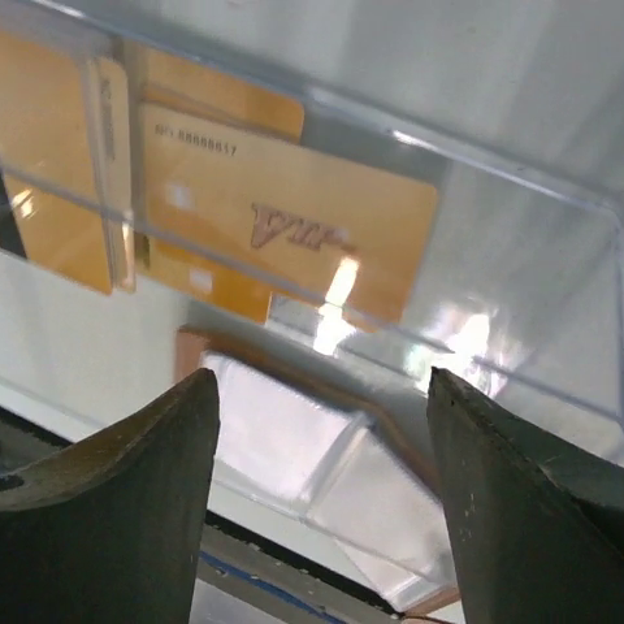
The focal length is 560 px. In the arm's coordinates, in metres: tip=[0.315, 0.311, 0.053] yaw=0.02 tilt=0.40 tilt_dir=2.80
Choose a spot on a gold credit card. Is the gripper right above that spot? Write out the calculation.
Gold credit card: at (310, 215)
Where the gripper would land: (370, 286)
Offset right in the image ≈ -0.020 m
Offset up in the image ≈ 0.022 m
Image right, in the arm's axes = (cos(yaw), sin(yaw)) = (cos(0.02), sin(0.02)) = (1.000, 0.020)
Image up, in the arm's axes = (-sin(yaw), cos(yaw)) = (-0.020, 1.000)
Move = offset right × image right + offset up × image up = -0.020 × (1.000, 0.020) + 0.022 × (-0.020, 1.000) = (-0.020, 0.022) m
New position = tip + move = (0.315, 0.311) + (-0.020, 0.022) = (0.295, 0.333) m
Distance to move = √((-0.020)² + 0.022²) = 0.030 m
Lined up (within 0.02 m)? 0.030 ≥ 0.02, so no
